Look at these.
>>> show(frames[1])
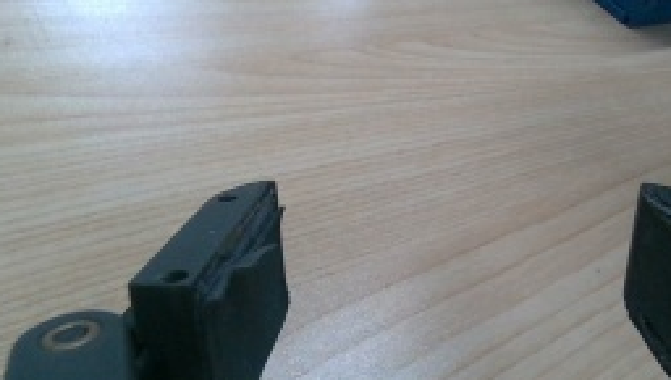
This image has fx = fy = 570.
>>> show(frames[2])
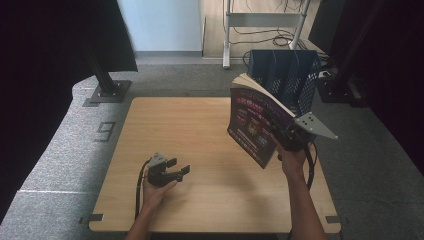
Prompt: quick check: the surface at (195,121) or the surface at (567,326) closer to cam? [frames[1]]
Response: the surface at (567,326)

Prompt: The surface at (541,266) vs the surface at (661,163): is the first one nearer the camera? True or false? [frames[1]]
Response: true

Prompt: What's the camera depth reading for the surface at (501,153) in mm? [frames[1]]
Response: approx. 211 millimeters

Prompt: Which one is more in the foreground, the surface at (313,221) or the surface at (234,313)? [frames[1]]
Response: the surface at (234,313)

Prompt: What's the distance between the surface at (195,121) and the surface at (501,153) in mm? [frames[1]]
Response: approx. 109 millimeters

